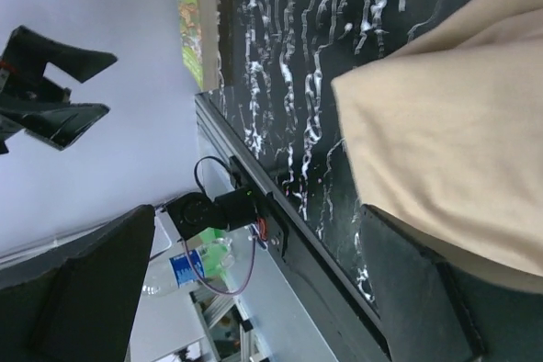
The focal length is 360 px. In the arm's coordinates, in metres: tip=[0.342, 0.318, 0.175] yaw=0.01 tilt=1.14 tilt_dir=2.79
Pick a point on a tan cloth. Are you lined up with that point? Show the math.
Tan cloth: at (444, 118)
Where the gripper would land if it went straight down: (452, 146)
Error right in the image: about -0.009 m
Error up in the image: about 0.012 m
Image right, in the arm's axes = (cos(yaw), sin(yaw)) = (cos(0.01), sin(0.01)) = (1.000, 0.010)
Image up, in the arm's axes = (-sin(yaw), cos(yaw)) = (-0.010, 1.000)
Move = error right * image right + error up * image up = -0.009 * (1.000, 0.010) + 0.012 * (-0.010, 1.000) = (-0.009, 0.012) m
Target = tip + move = (0.342, 0.318) + (-0.009, 0.012) = (0.333, 0.330) m
Length of the move = sqrt((-0.009)^2 + 0.012^2) = 0.015 m
Lined up (within 0.02 m)? 0.015 < 0.02, so yes
